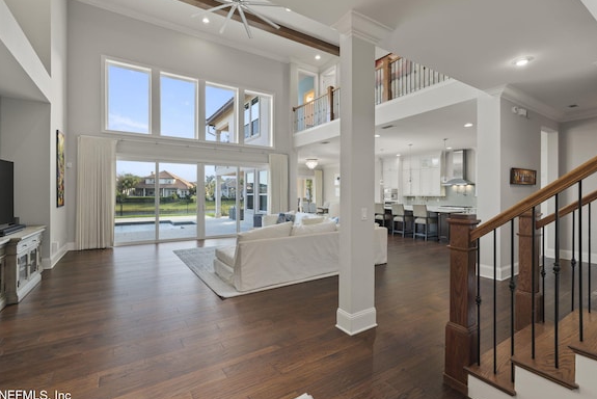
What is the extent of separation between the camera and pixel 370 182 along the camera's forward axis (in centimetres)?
279

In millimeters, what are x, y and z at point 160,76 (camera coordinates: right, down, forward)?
(-3529, -3140, 7195)

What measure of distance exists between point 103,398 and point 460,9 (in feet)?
12.8

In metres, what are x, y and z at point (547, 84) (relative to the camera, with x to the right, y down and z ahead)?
(3.47, -1.60, 4.13)

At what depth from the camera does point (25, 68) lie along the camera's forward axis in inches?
131

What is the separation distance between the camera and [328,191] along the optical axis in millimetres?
13898

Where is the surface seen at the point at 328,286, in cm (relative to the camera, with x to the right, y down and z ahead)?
(41, 118, 401)

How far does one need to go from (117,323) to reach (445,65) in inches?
179

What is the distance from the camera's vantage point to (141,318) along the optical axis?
9.46 ft

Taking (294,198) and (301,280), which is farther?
(294,198)

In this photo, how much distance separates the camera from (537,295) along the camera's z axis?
255 centimetres

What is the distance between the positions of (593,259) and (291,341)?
241 inches

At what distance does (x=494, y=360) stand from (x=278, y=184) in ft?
24.1

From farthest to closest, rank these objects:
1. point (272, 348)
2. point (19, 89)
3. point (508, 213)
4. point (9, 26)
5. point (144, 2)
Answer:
point (144, 2), point (19, 89), point (9, 26), point (272, 348), point (508, 213)

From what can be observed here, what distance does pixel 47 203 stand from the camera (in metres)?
4.43

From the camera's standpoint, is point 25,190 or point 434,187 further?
point 434,187

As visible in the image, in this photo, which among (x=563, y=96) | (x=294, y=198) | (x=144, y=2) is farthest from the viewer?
(x=294, y=198)

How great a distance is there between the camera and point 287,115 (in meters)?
9.09

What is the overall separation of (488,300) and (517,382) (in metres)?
2.07

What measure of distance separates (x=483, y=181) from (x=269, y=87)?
6.52 meters

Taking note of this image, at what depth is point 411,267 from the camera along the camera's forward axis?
4.99 m

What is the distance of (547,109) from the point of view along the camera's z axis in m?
5.18
